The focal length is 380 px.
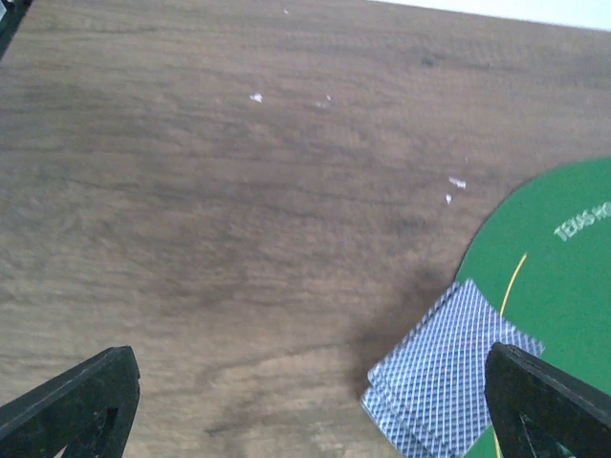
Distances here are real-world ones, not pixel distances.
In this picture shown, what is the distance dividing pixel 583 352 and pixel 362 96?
262 millimetres

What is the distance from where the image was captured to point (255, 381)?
221 mm

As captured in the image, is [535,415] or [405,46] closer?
[535,415]

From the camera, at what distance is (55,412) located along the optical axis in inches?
2.58

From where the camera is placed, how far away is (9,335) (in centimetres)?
21.7

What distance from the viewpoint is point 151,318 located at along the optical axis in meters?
0.231

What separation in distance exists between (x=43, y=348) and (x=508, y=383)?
241 mm

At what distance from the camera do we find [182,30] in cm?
35.4

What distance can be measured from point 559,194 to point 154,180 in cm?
32.7

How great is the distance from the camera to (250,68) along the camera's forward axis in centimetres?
34.0

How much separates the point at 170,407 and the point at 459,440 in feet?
0.513

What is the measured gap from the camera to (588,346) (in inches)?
9.91

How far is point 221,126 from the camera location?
30.6 centimetres

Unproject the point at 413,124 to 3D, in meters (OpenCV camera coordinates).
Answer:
(0.096, -0.092, 0.330)

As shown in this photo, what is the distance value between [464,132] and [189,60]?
0.255 metres

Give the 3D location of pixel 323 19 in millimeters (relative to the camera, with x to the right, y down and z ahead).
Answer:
(19, -216, 385)

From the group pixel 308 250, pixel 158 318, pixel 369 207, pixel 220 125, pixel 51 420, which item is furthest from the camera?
pixel 220 125

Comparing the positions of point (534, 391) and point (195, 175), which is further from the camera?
point (195, 175)

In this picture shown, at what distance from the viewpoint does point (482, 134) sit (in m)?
0.335

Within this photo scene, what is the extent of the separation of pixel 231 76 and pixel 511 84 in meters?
0.274

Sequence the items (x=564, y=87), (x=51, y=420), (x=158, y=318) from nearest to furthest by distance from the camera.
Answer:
(x=51, y=420) → (x=158, y=318) → (x=564, y=87)

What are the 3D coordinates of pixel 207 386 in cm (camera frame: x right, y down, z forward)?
(-5.7, 9.2, 21.7)

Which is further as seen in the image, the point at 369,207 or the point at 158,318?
the point at 369,207
